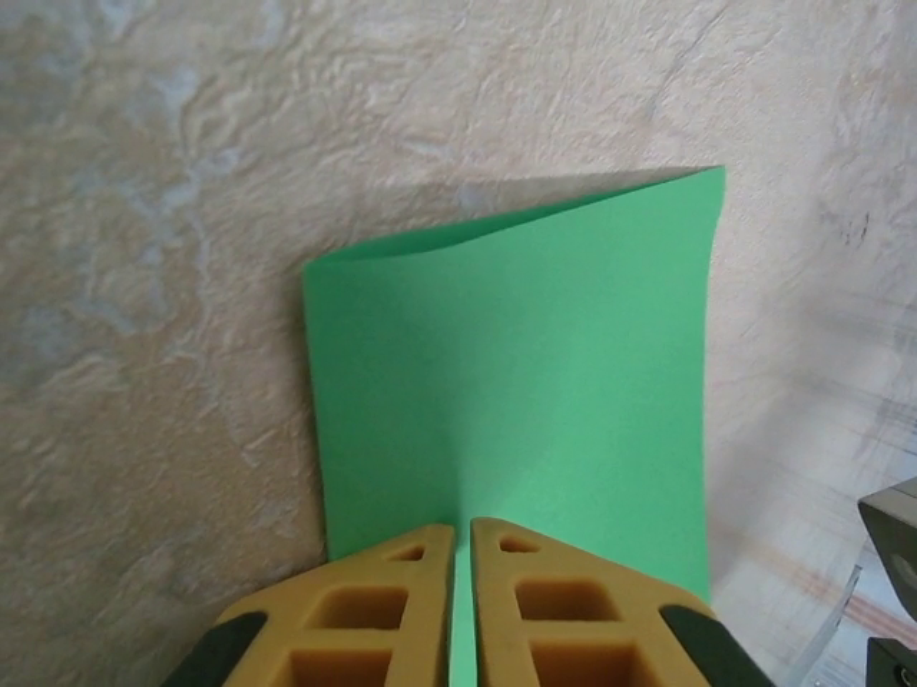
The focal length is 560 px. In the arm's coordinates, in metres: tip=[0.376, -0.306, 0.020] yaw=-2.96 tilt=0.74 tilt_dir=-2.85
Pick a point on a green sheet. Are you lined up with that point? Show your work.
Green sheet: pixel (507, 361)
Spot straight below the gripper: (452, 539)
Offset right in the picture ≈ 0.008 m
Offset up in the picture ≈ 0.032 m
Picture right, in the arm's axes = (cos(yaw), sin(yaw)) = (cos(-2.96), sin(-2.96)) = (-0.984, -0.181)
Picture up, in the arm's axes = (-sin(yaw), cos(yaw)) = (0.181, -0.984)
Move = offset right × picture right + offset up × picture up = 0.008 × (-0.984, -0.181) + 0.032 × (0.181, -0.984) = (-0.002, -0.033) m
Target = tip + move = (0.376, -0.306) + (-0.002, -0.033) = (0.374, -0.339) m
Distance to move = √((-0.002)² + (-0.033)²) = 0.033 m
Lined up (within 0.02 m)? 0.033 ≥ 0.02, so no
